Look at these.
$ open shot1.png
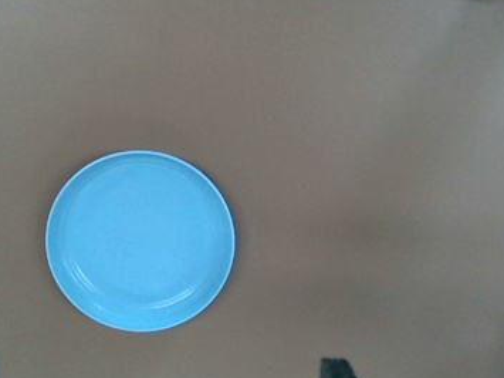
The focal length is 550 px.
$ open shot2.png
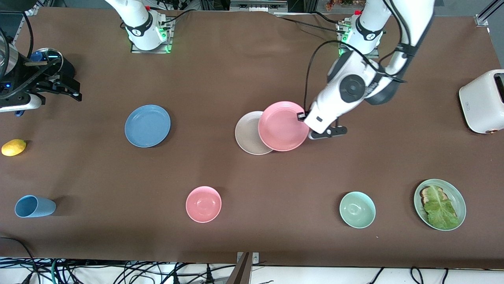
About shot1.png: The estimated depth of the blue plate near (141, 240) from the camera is 0.592m.
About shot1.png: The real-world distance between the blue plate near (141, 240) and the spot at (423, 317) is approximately 0.332m.
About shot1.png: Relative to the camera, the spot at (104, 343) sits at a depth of 0.618m.
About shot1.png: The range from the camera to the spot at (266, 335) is 0.635m.
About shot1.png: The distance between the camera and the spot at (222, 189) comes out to 0.594m.
